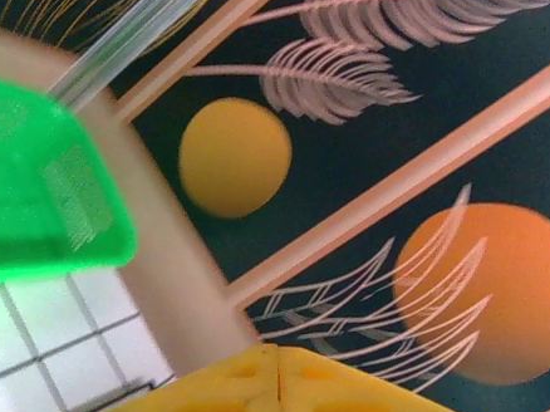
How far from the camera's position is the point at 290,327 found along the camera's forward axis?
72.7 centimetres

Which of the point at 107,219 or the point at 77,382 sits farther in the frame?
the point at 107,219

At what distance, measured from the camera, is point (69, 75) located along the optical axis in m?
0.793

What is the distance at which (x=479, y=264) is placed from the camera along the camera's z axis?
639 mm

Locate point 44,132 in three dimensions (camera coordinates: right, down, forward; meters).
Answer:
(-0.319, -0.102, 0.675)

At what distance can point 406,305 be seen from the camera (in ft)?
2.202

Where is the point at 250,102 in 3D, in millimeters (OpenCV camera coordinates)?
(-36, -154, 732)

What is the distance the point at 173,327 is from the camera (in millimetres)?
788

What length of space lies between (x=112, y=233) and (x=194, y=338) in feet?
0.760

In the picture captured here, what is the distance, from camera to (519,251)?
622mm

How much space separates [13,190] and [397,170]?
50.9 centimetres

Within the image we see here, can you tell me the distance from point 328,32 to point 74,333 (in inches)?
20.34

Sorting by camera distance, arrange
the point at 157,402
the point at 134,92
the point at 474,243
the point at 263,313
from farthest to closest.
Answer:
the point at 134,92 → the point at 263,313 → the point at 474,243 → the point at 157,402

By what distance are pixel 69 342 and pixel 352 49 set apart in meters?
0.522

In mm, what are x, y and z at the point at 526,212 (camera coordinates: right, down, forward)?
(311, 8, 617)

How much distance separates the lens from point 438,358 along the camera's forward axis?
661 millimetres

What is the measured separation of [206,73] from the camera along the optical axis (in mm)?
752

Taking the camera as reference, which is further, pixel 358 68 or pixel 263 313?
pixel 263 313

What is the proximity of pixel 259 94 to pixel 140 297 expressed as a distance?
36.4cm

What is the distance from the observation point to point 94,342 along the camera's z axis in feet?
2.039

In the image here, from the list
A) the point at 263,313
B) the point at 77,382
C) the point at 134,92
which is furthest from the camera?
the point at 134,92

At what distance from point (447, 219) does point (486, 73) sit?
190mm

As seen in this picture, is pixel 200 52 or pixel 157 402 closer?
pixel 157 402
